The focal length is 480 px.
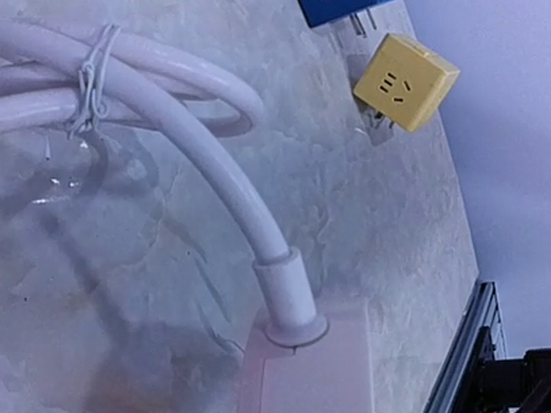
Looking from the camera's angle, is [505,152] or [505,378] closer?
[505,378]

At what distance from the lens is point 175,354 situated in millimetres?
193

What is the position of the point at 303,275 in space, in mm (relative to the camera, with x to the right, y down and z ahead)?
(6, 14, 100)

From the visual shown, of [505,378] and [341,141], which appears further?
[505,378]

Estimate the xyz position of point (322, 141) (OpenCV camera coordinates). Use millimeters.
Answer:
(33, -45, 329)

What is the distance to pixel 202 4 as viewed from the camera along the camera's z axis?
0.247 metres

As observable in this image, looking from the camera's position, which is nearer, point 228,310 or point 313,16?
point 228,310

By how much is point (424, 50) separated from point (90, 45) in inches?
13.07

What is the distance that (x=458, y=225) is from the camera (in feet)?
1.928

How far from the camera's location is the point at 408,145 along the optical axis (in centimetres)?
47.4

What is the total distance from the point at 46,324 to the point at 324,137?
0.762 ft

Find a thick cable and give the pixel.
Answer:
(205,149)

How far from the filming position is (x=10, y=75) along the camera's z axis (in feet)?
0.313

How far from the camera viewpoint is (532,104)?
0.595 metres

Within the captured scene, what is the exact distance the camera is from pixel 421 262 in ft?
1.473

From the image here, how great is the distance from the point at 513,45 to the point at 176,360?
61.1cm

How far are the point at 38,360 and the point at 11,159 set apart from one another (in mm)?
70

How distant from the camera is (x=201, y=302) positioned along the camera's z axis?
0.211 meters
